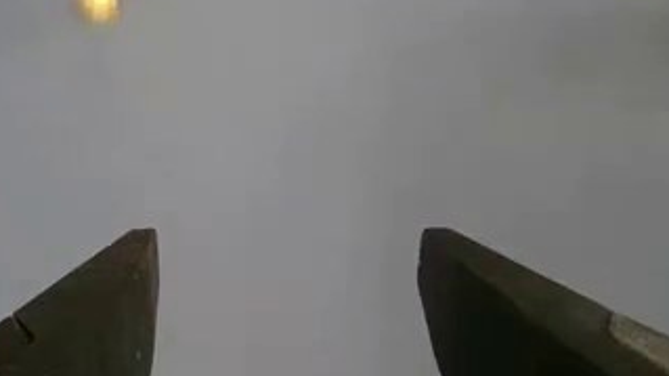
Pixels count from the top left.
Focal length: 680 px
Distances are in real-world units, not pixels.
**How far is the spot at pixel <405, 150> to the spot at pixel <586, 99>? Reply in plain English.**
The direct distance between the spot at pixel <405, 150> and the spot at pixel <586, 99> works out to 0.098 m.

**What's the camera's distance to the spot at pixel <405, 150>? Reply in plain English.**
The spot at pixel <405, 150> has a depth from the camera of 0.331 m.

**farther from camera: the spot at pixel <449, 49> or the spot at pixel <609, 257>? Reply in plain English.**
Comparing the spot at pixel <449, 49> with the spot at pixel <609, 257>, the object at greater depth is the spot at pixel <449, 49>.

